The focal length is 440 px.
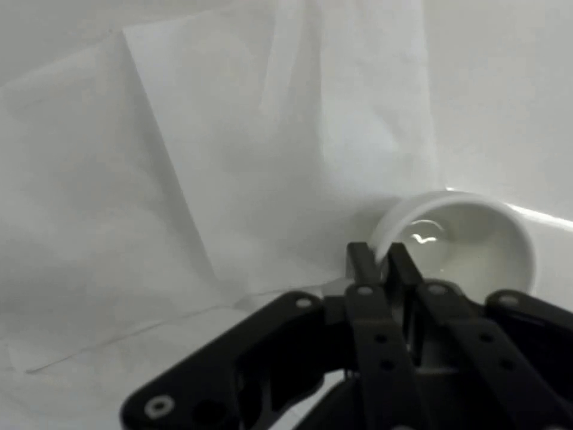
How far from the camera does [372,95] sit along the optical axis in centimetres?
18.6

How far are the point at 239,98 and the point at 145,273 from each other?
98 millimetres

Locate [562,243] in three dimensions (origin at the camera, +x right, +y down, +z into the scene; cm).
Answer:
(13.4, 1.4, 20.8)

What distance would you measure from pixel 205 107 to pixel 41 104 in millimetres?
69

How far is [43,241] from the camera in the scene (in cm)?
21.0

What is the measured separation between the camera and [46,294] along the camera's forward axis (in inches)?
8.62

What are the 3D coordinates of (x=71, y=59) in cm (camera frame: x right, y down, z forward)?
(-8.8, -6.4, 18.3)

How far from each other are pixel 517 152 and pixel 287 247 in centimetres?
11.4

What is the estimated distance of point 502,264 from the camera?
0.191 metres

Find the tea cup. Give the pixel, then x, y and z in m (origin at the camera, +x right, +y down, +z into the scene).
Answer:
(475, 250), at (0.087, 0.016, 0.198)

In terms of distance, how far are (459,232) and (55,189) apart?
185mm

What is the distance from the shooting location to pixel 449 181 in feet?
0.650

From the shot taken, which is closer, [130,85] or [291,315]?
[291,315]

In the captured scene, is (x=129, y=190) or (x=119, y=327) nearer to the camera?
(x=129, y=190)

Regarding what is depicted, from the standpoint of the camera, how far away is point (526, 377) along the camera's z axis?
0.084 metres

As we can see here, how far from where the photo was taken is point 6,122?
192 millimetres

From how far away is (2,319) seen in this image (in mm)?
222

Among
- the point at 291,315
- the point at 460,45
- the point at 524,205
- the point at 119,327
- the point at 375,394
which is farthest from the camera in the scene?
the point at 119,327
